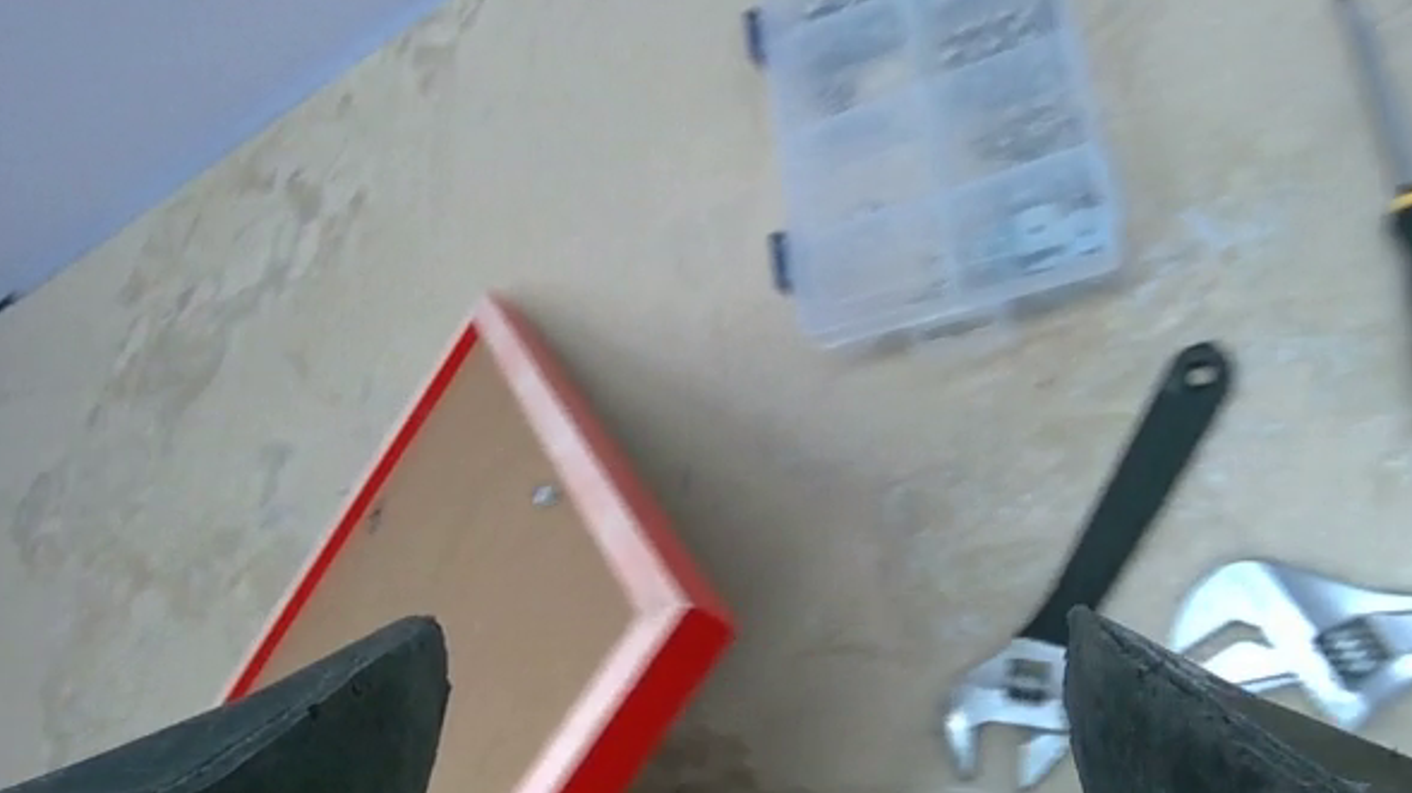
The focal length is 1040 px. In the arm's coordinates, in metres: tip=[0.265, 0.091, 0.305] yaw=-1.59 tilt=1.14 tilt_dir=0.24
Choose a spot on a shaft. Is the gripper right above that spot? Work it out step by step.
Shaft: pixel (1396, 135)
Going straight down, the gripper lands at: (1121, 706)
Offset right in the image ≈ 0.118 m
Offset up in the image ≈ 0.206 m
Image right, in the arm's axes = (cos(yaw), sin(yaw)) = (cos(-1.59), sin(-1.59)) = (-0.019, -1.000)
Image up, in the arm's axes = (-sin(yaw), cos(yaw)) = (1.000, -0.019)
Move = offset right × image right + offset up × image up = 0.118 × (-0.019, -1.000) + 0.206 × (1.000, -0.019) = (0.204, -0.122) m
Goal = tip + move = (0.265, 0.091) + (0.204, -0.122) = (0.469, -0.031) m
Length of the move = √(0.204² + (-0.122)²) = 0.238 m
Lined up (within 0.02 m)? 0.238 ≥ 0.02, so no
